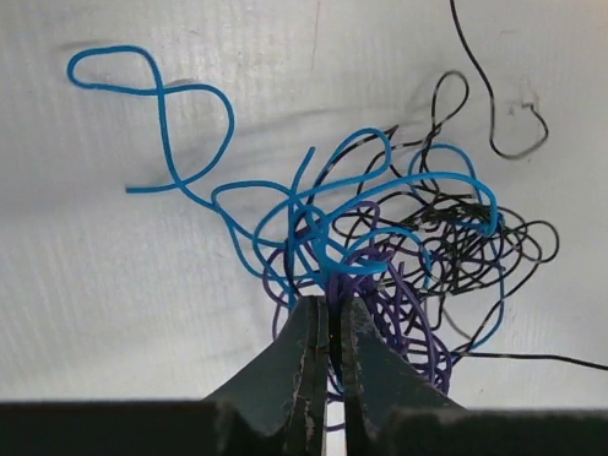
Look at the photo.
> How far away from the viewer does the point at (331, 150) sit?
Close to 22.6 cm.
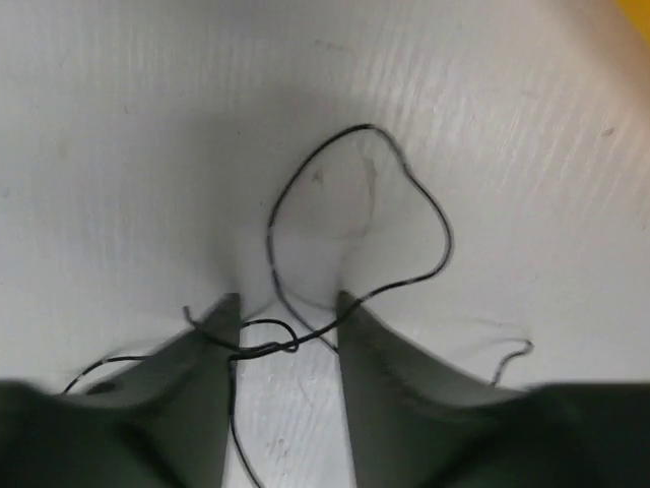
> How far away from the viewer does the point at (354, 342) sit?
Close to 10.3 cm.
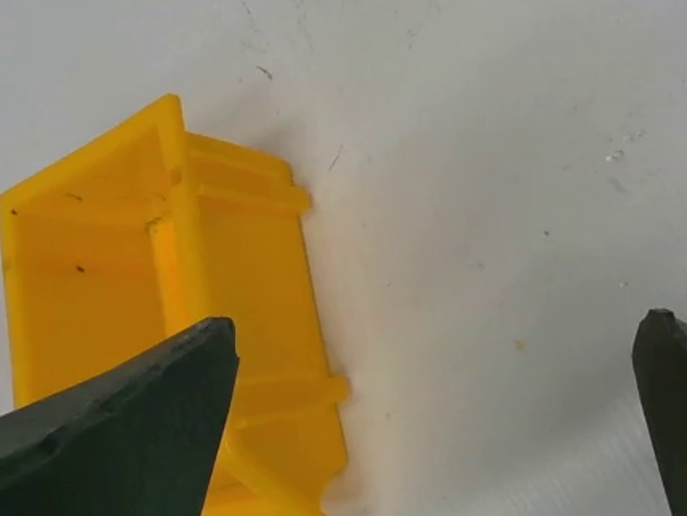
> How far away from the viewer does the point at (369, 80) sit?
Close to 32.4 cm.
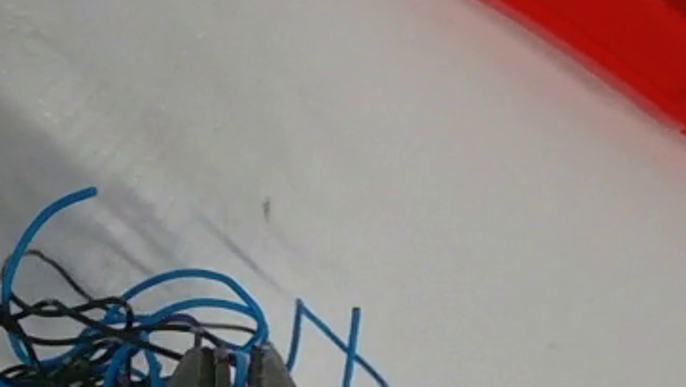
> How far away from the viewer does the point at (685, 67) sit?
Close to 26.0 cm.
